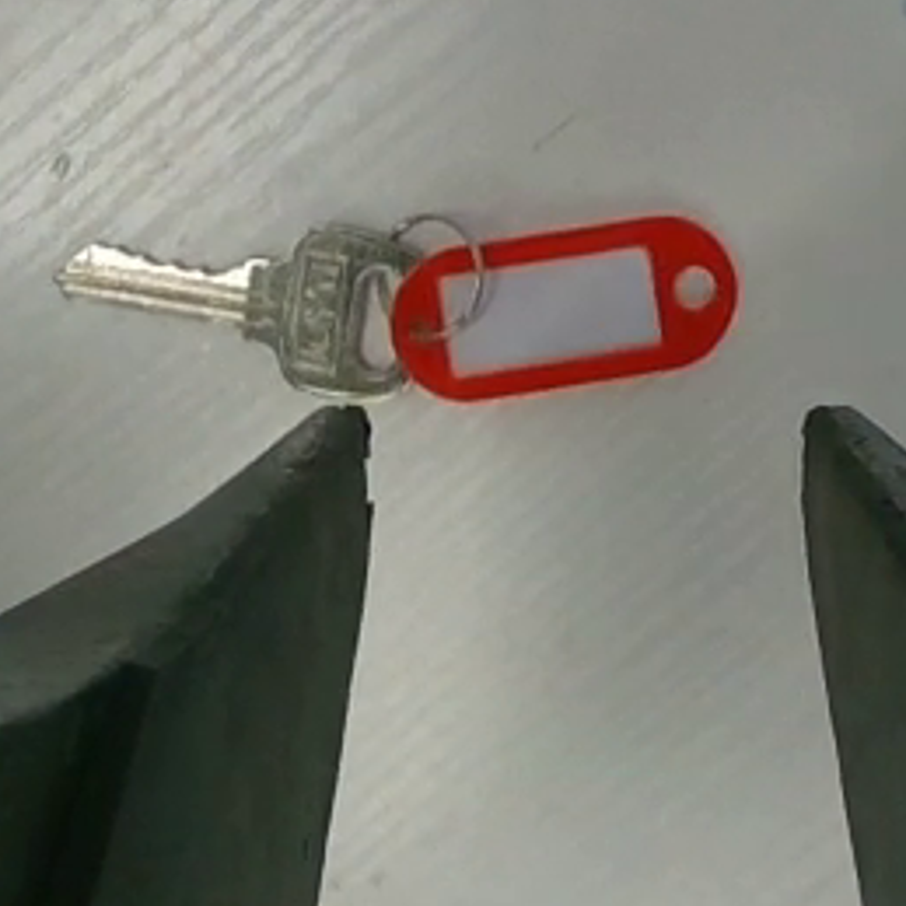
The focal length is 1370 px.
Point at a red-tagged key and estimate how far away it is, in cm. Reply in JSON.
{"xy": [631, 299], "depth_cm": 19.5}
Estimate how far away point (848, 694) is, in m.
0.128
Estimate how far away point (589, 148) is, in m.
0.193
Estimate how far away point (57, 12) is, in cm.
19.2
